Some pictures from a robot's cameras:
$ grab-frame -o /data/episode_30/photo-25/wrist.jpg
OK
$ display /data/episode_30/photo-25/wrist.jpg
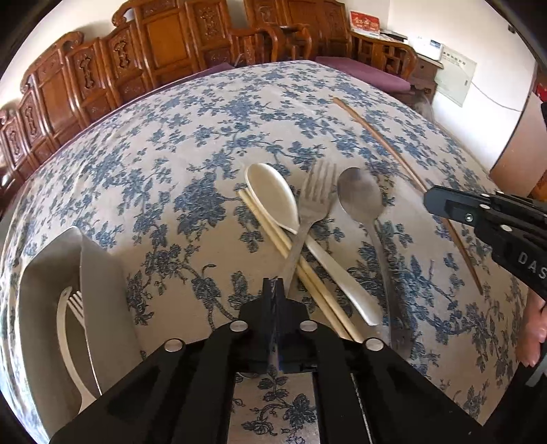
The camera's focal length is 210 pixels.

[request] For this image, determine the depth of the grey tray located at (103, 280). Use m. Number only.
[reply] 0.110
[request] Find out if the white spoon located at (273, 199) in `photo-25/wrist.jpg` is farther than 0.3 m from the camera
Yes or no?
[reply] No
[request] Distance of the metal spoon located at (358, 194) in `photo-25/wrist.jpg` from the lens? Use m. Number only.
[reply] 0.167
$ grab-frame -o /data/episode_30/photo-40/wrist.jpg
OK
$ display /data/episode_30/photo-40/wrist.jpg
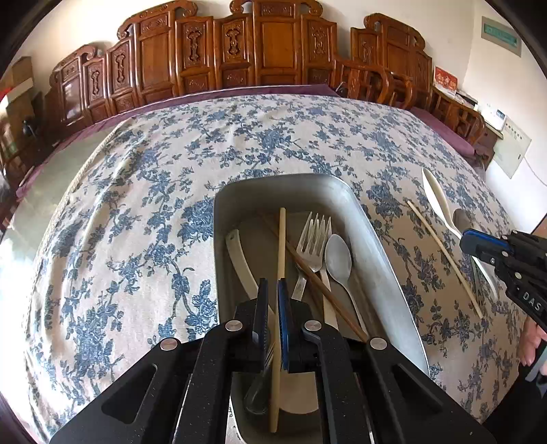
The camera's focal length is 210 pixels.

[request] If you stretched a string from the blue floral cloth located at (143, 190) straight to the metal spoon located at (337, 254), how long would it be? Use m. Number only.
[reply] 0.268
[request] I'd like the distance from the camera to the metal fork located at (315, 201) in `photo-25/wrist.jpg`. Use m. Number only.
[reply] 0.176
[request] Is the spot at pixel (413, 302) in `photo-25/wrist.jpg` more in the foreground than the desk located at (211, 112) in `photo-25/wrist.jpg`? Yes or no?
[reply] Yes
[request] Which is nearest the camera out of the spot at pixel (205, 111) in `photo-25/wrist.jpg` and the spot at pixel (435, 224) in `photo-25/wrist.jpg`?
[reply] spot at pixel (435, 224) in `photo-25/wrist.jpg`
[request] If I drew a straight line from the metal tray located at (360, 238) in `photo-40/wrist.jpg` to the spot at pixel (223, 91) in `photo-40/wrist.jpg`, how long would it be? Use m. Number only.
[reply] 1.095
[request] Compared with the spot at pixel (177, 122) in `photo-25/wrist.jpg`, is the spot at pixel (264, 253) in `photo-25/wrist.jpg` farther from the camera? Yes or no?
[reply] No
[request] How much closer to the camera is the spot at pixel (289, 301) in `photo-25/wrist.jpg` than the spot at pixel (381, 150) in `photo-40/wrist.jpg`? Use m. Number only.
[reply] 0.234
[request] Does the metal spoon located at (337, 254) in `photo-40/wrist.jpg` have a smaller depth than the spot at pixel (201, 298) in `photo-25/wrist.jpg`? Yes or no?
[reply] No
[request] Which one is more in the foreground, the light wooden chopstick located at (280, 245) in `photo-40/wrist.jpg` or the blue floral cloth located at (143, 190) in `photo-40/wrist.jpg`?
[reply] light wooden chopstick
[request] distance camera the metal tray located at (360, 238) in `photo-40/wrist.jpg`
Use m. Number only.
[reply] 0.174
